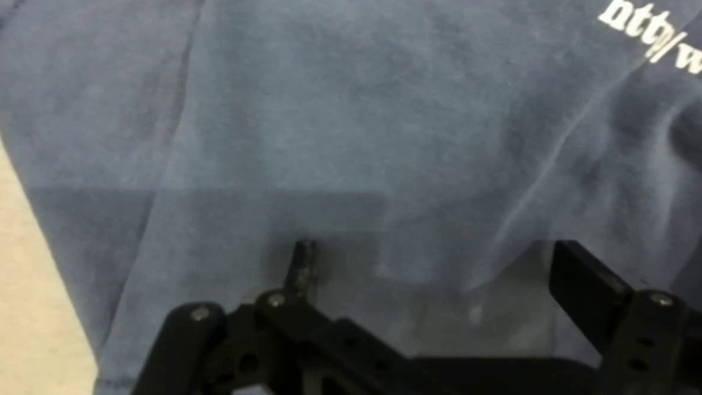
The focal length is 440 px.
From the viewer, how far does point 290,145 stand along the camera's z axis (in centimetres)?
15.0

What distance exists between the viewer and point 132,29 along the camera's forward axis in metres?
0.144

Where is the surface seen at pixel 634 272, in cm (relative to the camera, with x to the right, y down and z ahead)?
(10.7, 2.8, 16.5)

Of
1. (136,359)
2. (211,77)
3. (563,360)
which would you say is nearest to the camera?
(563,360)

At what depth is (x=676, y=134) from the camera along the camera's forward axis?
0.150m

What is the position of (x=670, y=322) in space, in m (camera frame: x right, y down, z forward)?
(0.075, 0.029, 0.103)

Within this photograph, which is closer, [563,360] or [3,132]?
[563,360]

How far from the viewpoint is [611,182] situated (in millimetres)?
155

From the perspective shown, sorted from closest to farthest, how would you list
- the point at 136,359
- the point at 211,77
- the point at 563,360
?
1. the point at 563,360
2. the point at 211,77
3. the point at 136,359

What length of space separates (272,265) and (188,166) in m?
0.046

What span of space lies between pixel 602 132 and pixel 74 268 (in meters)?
0.194

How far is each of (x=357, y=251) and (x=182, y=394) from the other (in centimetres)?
8.9

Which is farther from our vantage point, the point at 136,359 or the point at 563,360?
the point at 136,359

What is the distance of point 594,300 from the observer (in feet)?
0.434

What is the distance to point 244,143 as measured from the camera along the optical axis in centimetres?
15.0

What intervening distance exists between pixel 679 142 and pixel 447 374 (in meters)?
0.125

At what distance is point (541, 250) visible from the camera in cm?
16.3

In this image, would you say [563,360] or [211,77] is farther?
[211,77]

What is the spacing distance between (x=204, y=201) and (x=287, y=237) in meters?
0.032

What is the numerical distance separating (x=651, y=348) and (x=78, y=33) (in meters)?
0.182

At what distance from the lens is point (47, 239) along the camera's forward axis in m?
0.156

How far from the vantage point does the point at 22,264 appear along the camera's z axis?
0.523ft

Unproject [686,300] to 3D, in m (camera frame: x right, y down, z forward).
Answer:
(0.130, 0.040, 0.170)
